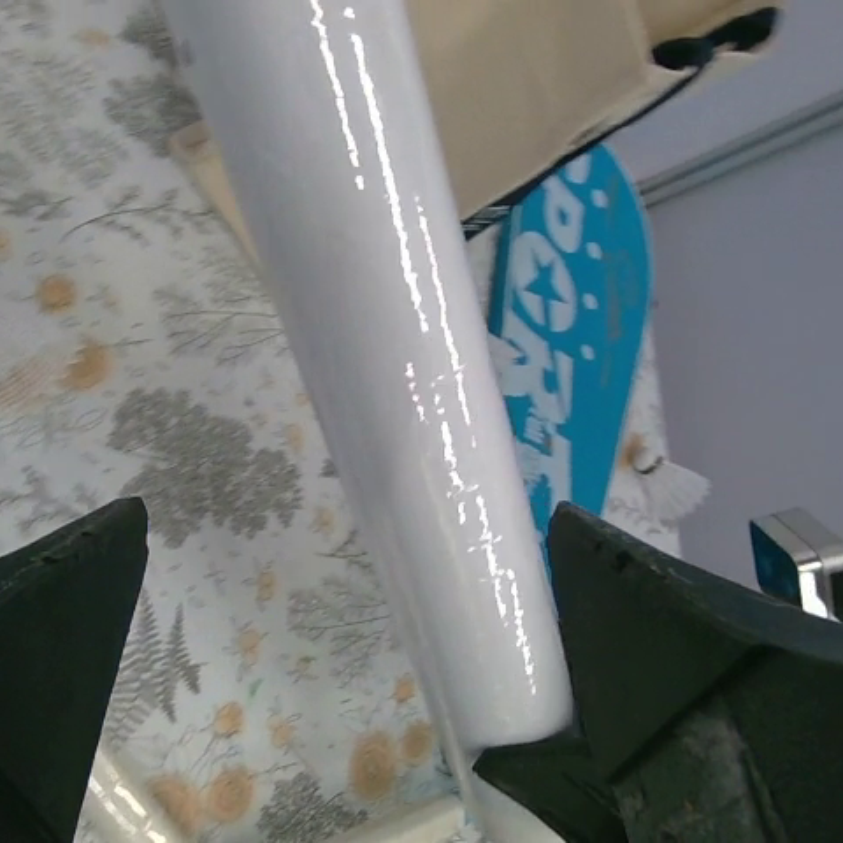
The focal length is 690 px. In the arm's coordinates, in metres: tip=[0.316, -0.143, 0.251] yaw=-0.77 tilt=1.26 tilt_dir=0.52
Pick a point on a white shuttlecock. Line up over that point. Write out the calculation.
White shuttlecock: pixel (2, 359)
Where the gripper would land: (12, 573)
Gap right in the picture ≈ -0.020 m
Gap up in the picture ≈ 0.103 m
Picture right, in the arm's axes = (cos(yaw), sin(yaw)) = (cos(-0.77), sin(-0.77)) = (0.718, -0.696)
Picture up, in the arm's axes = (-sin(yaw), cos(yaw)) = (0.696, 0.718)
Move = gap right × picture right + gap up × picture up = -0.020 × (0.718, -0.696) + 0.103 × (0.696, 0.718) = (0.057, 0.088) m
New position = tip + move = (0.316, -0.143) + (0.057, 0.088) = (0.373, -0.055) m
Length of the move = √(0.057² + 0.088²) = 0.105 m
Lined up already (within 0.02 m)? 0.105 ≥ 0.02, so no
